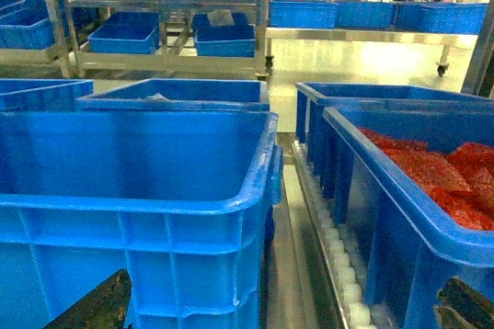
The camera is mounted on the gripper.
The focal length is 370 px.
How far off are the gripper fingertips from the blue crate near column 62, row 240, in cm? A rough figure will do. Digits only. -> 17
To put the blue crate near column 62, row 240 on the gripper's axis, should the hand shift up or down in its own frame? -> down
